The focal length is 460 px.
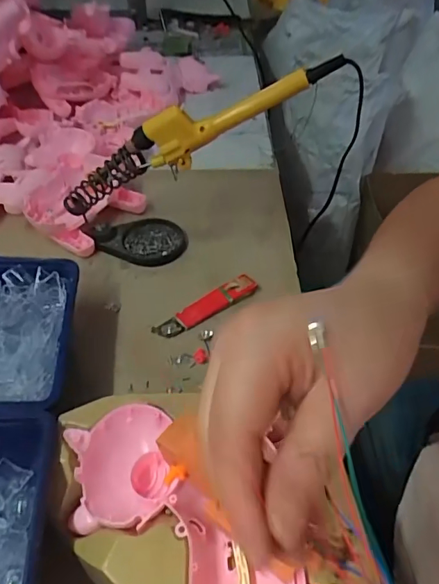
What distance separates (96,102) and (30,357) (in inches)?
16.22

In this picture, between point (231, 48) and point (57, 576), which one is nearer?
point (57, 576)

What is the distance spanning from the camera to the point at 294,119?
0.82 meters

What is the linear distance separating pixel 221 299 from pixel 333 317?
10.39 inches

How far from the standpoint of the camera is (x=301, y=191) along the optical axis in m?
0.91

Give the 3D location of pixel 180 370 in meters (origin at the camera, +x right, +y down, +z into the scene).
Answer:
(-0.032, 0.065, 0.383)

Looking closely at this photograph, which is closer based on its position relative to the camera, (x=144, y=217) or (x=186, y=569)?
(x=186, y=569)

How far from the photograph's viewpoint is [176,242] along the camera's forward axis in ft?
1.58

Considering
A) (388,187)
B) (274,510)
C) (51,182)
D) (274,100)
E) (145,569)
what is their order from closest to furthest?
(274,510) → (145,569) → (274,100) → (51,182) → (388,187)

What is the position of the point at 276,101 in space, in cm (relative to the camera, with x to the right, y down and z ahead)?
(4.8, -16.1, 39.2)

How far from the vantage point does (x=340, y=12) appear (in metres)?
1.09

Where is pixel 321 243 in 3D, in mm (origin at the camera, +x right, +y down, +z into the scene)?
(202, -97, 919)

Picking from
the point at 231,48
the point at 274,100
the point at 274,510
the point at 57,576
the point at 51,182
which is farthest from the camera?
the point at 231,48

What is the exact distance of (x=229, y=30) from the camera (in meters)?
0.84

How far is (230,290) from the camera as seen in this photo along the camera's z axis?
17.13 inches

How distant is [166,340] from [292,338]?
0.845ft

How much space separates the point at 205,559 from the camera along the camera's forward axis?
24.4 centimetres

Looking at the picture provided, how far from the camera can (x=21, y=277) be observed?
14.94 inches

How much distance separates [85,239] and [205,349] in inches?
7.23

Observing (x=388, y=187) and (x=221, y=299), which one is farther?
(x=388, y=187)

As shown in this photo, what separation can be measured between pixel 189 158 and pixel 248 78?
458mm

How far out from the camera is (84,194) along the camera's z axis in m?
0.45

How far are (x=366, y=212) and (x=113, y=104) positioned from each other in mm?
565
